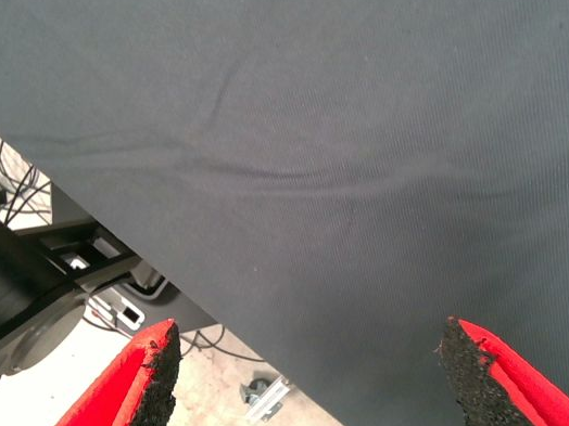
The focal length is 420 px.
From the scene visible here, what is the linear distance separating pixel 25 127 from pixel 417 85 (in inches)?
7.53

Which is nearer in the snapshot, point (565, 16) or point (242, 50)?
point (565, 16)

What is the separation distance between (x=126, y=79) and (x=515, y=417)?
192 mm

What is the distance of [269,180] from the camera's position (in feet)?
0.628

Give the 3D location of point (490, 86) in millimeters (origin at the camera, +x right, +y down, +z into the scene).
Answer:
(75, -46, 157)

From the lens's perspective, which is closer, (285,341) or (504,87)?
(504,87)

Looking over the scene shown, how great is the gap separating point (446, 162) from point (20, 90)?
0.205 meters

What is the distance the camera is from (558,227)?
6.51 inches

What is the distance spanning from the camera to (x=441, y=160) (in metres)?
0.169

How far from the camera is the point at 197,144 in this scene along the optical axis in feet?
0.637

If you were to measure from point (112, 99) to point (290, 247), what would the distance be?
109 millimetres

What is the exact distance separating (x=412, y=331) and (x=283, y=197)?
0.086m

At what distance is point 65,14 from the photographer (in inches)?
7.54

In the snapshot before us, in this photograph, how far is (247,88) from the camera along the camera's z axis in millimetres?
180

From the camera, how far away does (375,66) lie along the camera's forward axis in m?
0.165

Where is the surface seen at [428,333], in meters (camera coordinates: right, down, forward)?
(0.066, 0.056, 0.191)

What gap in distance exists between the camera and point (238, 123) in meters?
0.187

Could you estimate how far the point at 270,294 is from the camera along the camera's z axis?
0.206 meters

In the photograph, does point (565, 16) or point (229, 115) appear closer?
point (565, 16)

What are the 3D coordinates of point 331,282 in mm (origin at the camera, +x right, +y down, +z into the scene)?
(22, 33, 197)

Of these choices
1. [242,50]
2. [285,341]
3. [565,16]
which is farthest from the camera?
[285,341]

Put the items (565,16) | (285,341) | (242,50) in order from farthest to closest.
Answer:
(285,341)
(242,50)
(565,16)

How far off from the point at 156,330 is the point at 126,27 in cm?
15.1
